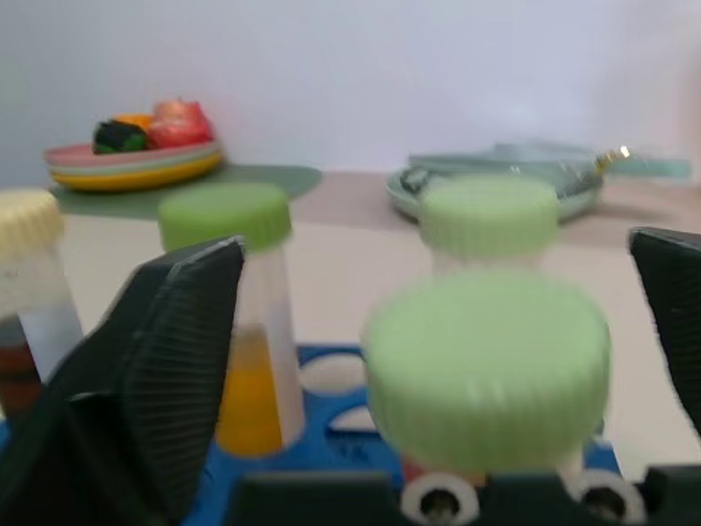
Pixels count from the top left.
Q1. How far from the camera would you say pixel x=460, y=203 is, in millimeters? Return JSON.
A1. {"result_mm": 142}

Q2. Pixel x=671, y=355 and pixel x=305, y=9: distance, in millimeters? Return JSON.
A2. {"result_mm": 639}

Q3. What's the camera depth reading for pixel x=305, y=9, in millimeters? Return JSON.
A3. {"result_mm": 644}

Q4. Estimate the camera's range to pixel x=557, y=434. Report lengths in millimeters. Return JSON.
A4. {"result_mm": 75}

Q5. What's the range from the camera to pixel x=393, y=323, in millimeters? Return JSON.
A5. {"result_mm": 85}

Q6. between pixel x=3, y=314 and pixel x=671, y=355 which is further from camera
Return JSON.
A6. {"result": "pixel x=3, y=314"}

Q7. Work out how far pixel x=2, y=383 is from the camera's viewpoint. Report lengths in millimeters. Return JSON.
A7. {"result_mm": 178}

